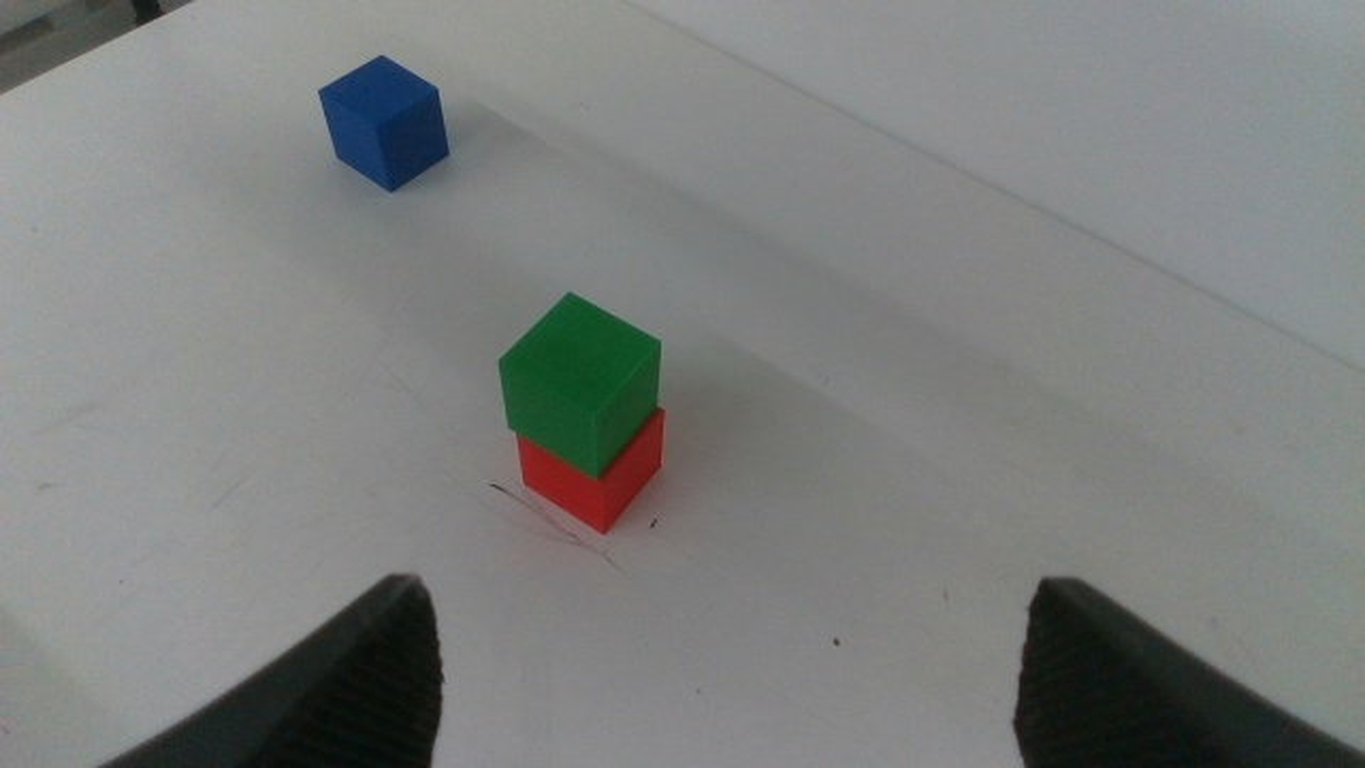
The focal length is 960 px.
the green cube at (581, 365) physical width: 69mm
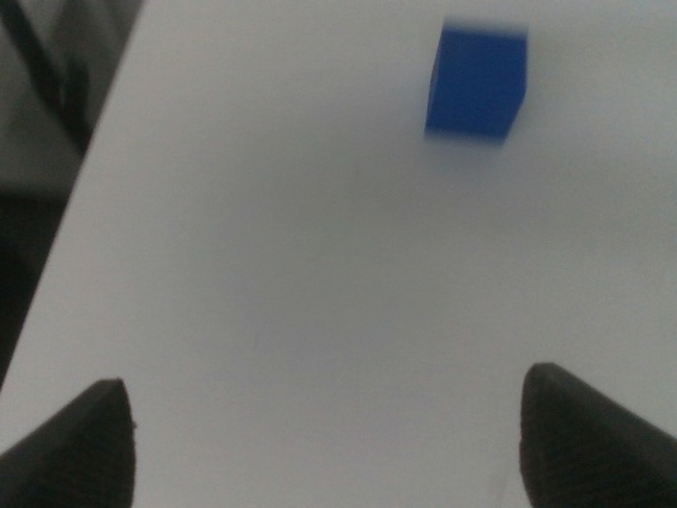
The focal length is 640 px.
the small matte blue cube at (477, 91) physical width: 49mm
